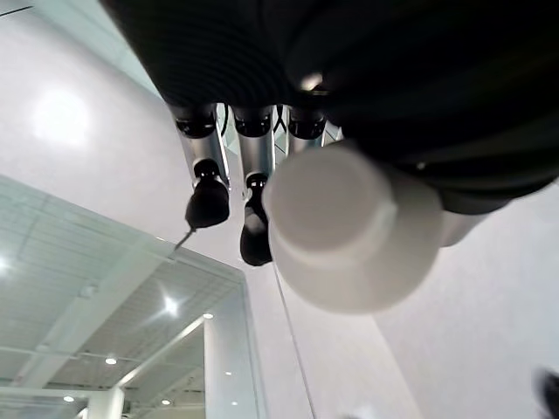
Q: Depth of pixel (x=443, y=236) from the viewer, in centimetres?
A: around 7.6 centimetres
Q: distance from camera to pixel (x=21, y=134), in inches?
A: around 33.5 inches
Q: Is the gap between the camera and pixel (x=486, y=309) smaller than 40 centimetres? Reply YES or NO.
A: NO
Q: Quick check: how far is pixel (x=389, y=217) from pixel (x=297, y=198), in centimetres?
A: around 2.7 centimetres
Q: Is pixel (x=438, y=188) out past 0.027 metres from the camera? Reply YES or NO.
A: YES
